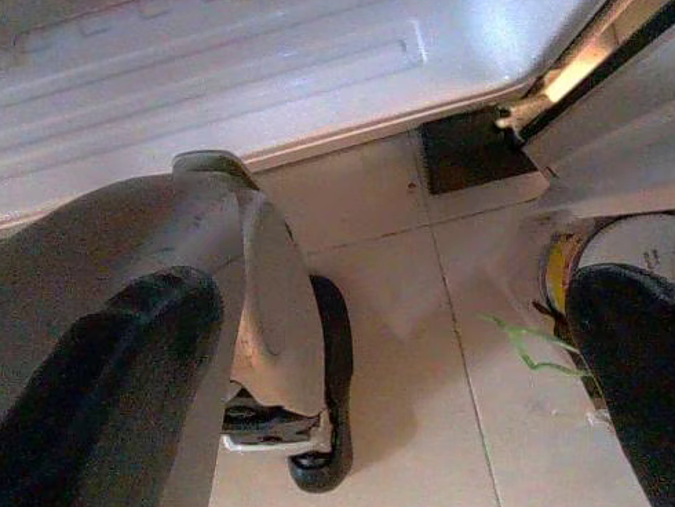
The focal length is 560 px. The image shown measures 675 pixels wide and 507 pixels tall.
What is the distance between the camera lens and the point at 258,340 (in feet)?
0.69

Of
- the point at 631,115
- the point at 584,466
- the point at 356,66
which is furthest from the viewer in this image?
the point at 584,466

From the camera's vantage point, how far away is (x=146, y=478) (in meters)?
0.08

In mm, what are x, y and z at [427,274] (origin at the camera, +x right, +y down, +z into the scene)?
(92, 21, 563)

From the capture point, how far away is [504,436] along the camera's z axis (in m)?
0.56

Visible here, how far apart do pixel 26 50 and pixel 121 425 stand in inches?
18.87

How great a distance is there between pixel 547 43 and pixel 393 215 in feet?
0.80

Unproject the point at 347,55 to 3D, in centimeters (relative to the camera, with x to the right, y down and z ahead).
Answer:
(0.8, -15.0, 41.8)

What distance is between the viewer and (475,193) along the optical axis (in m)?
0.54

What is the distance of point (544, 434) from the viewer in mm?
551

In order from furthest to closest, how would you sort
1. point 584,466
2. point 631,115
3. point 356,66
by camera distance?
1. point 584,466
2. point 356,66
3. point 631,115

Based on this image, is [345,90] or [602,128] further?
[345,90]

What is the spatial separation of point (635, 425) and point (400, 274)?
19.08 inches

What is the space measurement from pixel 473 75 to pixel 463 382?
30.4cm

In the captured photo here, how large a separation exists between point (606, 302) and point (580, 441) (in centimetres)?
52.7

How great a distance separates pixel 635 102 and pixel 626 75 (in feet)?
0.05

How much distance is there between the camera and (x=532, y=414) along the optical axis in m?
0.55

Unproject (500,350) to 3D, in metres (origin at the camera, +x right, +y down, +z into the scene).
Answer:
(0.164, 0.097, 0.554)

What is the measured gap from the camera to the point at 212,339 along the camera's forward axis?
0.11 m

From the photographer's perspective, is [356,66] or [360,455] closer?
[356,66]

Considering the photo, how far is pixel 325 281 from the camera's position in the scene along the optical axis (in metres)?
0.57

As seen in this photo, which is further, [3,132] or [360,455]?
[360,455]

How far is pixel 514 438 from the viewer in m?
0.56
